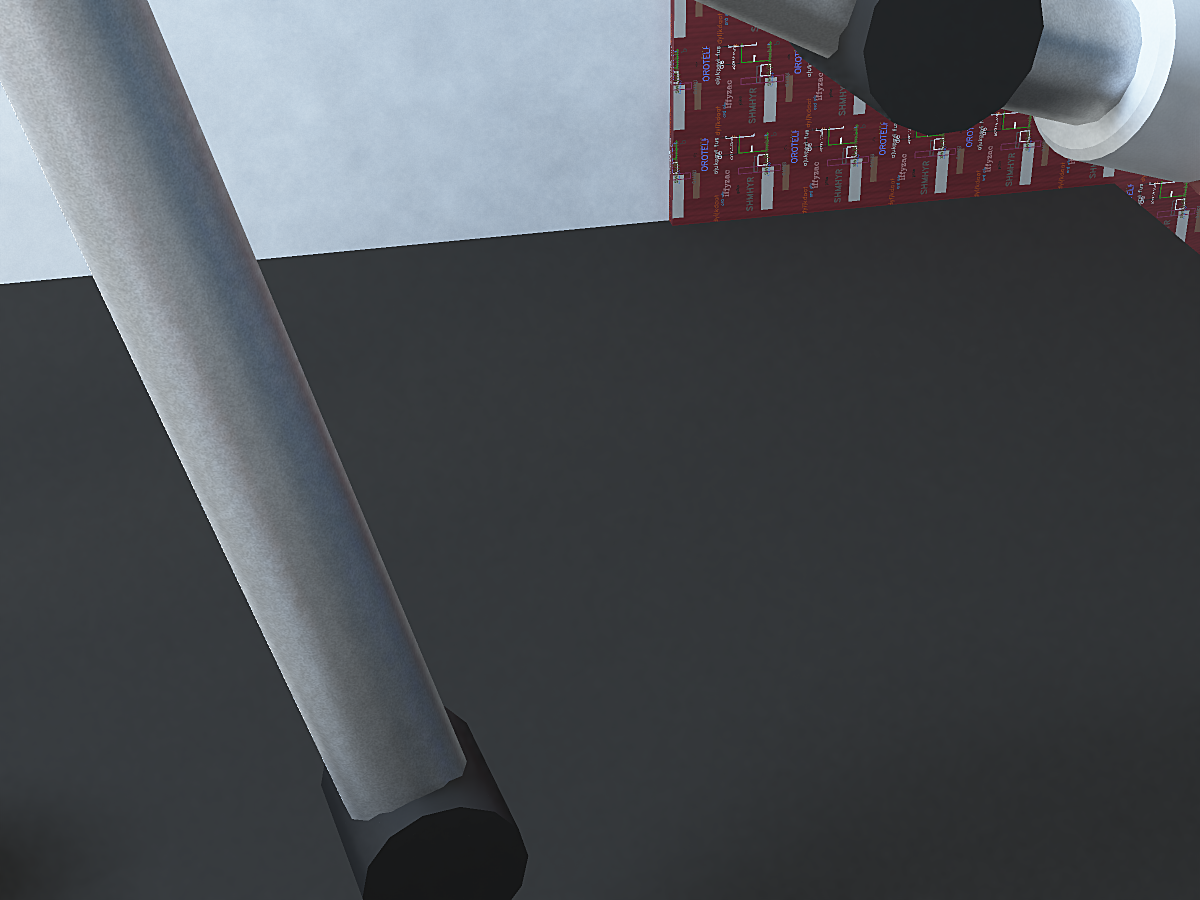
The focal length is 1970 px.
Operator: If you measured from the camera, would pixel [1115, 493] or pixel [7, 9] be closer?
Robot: Pixel [7, 9]
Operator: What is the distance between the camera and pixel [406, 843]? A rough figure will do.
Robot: About 0.61m
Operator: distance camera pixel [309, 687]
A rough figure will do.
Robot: About 0.59m
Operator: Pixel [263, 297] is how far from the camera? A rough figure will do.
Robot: About 0.53m
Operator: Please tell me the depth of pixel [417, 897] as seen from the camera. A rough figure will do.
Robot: About 0.63m
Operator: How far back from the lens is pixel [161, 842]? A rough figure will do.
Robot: About 0.81m
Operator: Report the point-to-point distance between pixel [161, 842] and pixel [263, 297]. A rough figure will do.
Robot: About 0.36m
